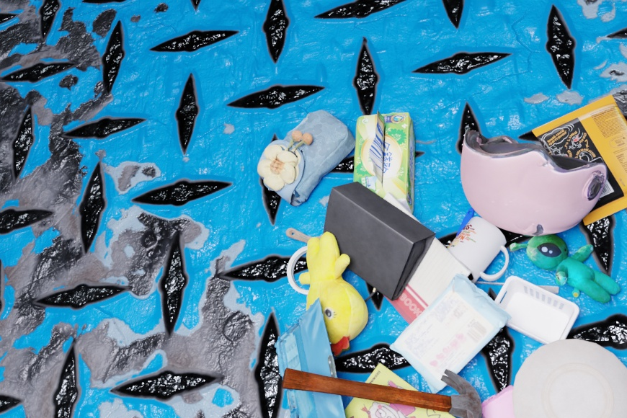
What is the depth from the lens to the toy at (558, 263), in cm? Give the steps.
Opposite edges: (535, 236), (615, 294)
Real size across the view ≈ 16.6 cm
Apparent size = √((615 − 535)² + (294 − 236)²) = 99 px
Focal length ≈ 660 px
Depth = focal length × real size / apparent size = 660 × 16.6 / 99 = 110.7 cm
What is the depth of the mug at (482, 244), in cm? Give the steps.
Opposite edges: (465, 223), (505, 271)
Real size across the view ≈ 10.7 cm
Apparent size = √((505 − 465)² + (271 − 223)²) = 62 px
Depth = focal length × real size / apparent size = 660 × 10.7 / 62 = 113.9 cm
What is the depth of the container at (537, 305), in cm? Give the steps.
Opposite edges: (498, 293), (570, 329)
Real size across the view ≈ 13.3 cm
Apparent size = √((570 − 498)² + (329 − 293)²) = 80 px
Depth = focal length × real size / apparent size = 660 × 13.3 / 80 = 109.7 cm
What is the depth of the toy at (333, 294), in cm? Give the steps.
Opposite edges: (310, 238), (348, 347)
Real size across the view ≈ 19.8 cm
Apparent size = √((348 − 310)² + (347 − 238)²) = 115 px
Depth = focal length × real size / apparent size = 660 × 19.8 / 115 = 113.6 cm
